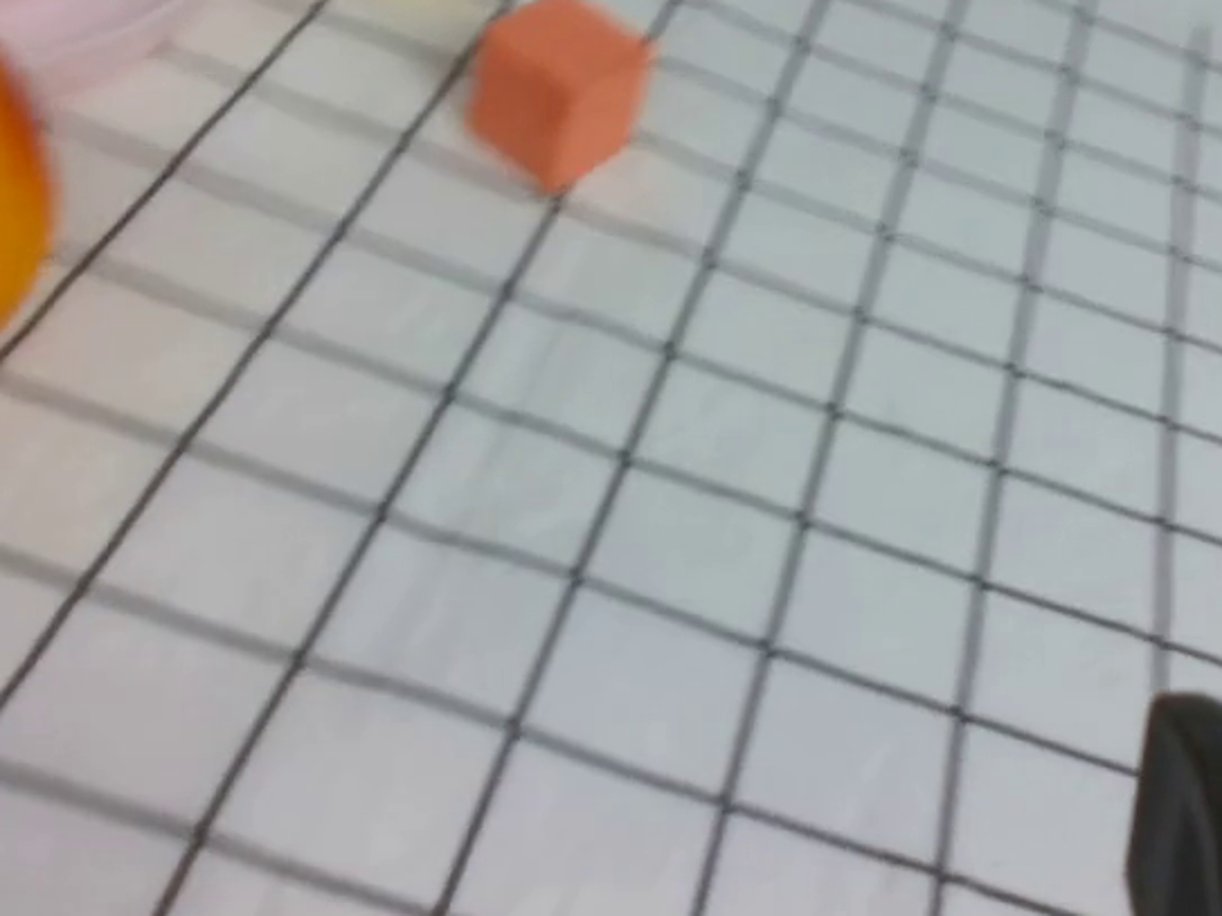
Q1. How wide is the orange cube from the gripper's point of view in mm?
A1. About 50mm

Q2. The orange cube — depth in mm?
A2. About 352mm

